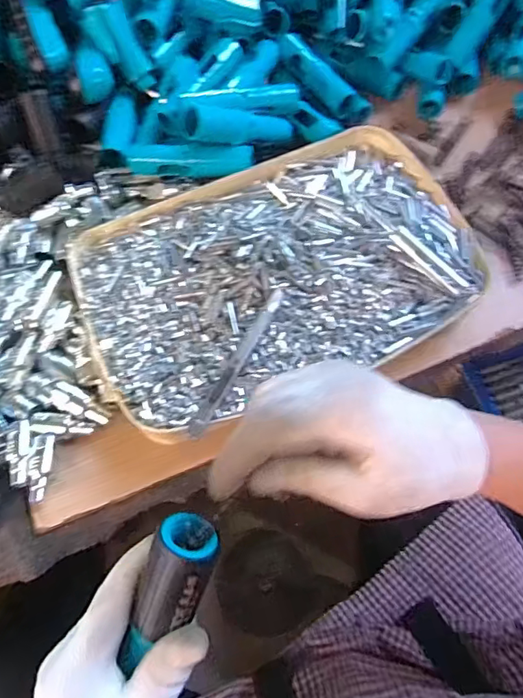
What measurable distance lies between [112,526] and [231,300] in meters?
0.210

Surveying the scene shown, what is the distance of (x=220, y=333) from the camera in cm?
40.8

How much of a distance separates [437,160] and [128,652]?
0.531m

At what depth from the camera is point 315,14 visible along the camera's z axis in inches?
24.50

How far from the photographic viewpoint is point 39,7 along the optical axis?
0.528 m

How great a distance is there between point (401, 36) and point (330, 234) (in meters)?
0.272

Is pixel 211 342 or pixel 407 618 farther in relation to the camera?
pixel 407 618

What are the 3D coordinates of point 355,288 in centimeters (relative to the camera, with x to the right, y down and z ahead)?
(8.0, -5.1, 43.7)

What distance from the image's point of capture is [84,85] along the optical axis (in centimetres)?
51.4

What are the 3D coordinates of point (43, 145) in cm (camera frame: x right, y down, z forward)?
(-22.3, -20.9, 52.6)

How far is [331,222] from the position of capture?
47.7 cm

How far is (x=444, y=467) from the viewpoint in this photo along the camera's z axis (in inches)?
9.93

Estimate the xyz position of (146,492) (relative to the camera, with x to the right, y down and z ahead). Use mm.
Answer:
(-96, 120, 430)

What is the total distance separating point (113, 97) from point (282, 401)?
1.508 ft

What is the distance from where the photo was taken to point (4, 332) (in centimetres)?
47.2

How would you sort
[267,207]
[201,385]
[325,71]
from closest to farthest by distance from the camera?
[201,385]
[267,207]
[325,71]

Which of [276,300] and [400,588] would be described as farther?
[400,588]

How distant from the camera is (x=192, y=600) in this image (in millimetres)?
260

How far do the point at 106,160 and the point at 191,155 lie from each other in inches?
3.67

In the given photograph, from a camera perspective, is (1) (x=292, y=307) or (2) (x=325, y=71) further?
(2) (x=325, y=71)

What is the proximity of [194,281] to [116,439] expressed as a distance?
15.1cm

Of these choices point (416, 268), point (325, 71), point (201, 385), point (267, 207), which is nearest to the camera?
point (201, 385)

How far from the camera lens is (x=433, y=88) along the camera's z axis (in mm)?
574
